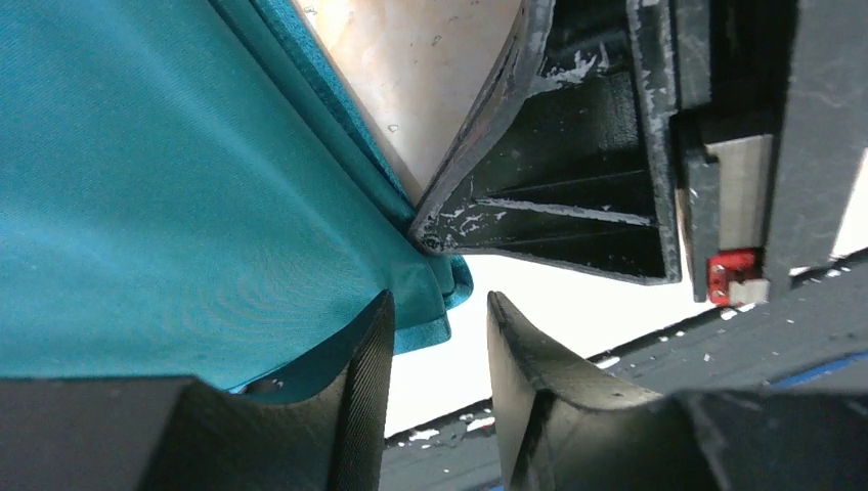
In this picture, the cloth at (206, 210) is left of the gripper or right?
The cloth? left.
How far does the camera sit from the cloth? Give it in meters.
0.145 m or so.
